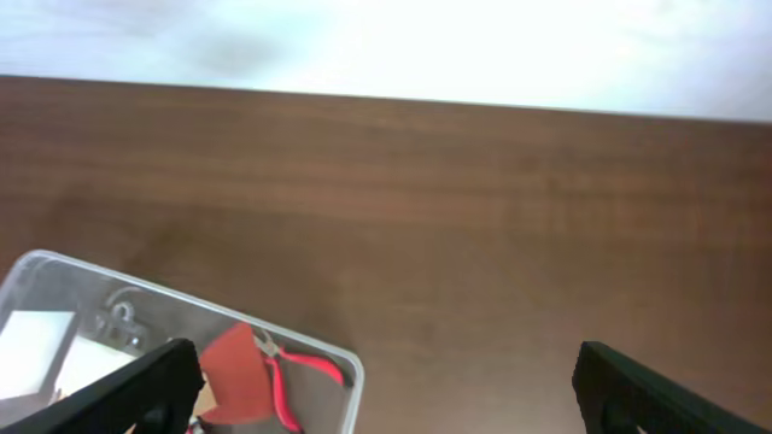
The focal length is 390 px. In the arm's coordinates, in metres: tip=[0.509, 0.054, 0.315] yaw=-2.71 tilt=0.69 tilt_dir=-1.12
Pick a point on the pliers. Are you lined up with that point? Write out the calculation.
Pliers: at (274, 351)
Spot straight below the gripper: (388, 328)
Error right in the image ≈ -0.118 m
Error up in the image ≈ -0.024 m
Image right, in the arm's axes = (cos(yaw), sin(yaw)) = (cos(-2.71), sin(-2.71)) = (-0.908, -0.418)
Image up, in the arm's axes = (-sin(yaw), cos(yaw)) = (0.418, -0.908)
Move = error right · image right + error up · image up = -0.118 · (-0.908, -0.418) + (-0.024) · (0.418, -0.908) = (0.097, 0.071) m
Target = tip + move = (0.509, 0.054) + (0.097, 0.071) = (0.606, 0.125) m
Distance to move = √(0.097² + 0.071²) = 0.120 m
Lined up (within 0.02 m)? 0.120 ≥ 0.02, so no
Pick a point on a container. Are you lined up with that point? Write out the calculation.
Container: at (92, 314)
Spot straight below the gripper: (388, 328)
Error right in the image ≈ -0.306 m
Error up in the image ≈ 0.012 m
Image right, in the arm's axes = (cos(yaw), sin(yaw)) = (cos(-2.71), sin(-2.71)) = (-0.908, -0.418)
Image up, in the arm's axes = (-sin(yaw), cos(yaw)) = (0.418, -0.908)
Move = error right · image right + error up · image up = -0.306 · (-0.908, -0.418) + 0.012 · (0.418, -0.908) = (0.283, 0.117) m
Target = tip + move = (0.509, 0.054) + (0.283, 0.117) = (0.792, 0.171) m
Distance to move = √(0.283² + 0.117²) = 0.306 m
Lined up (within 0.02 m)? 0.306 ≥ 0.02, so no
